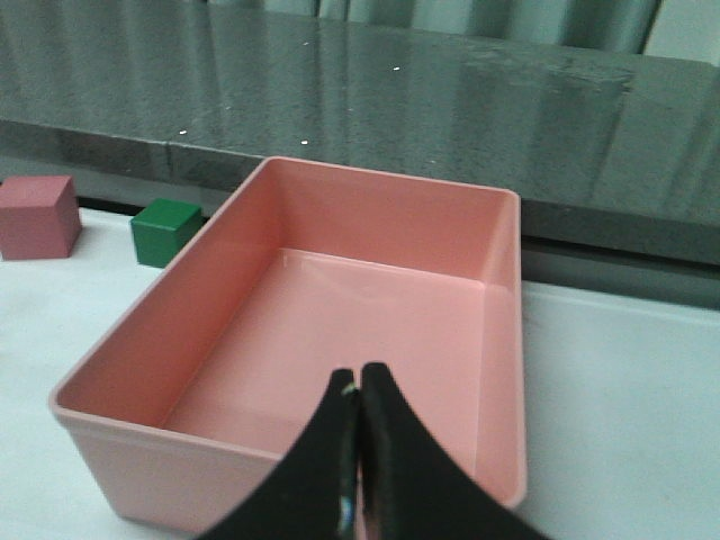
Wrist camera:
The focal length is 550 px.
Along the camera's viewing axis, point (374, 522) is three inches out.
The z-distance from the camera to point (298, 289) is twenty inches.
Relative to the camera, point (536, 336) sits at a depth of nineteen inches.
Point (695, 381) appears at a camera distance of eighteen inches.
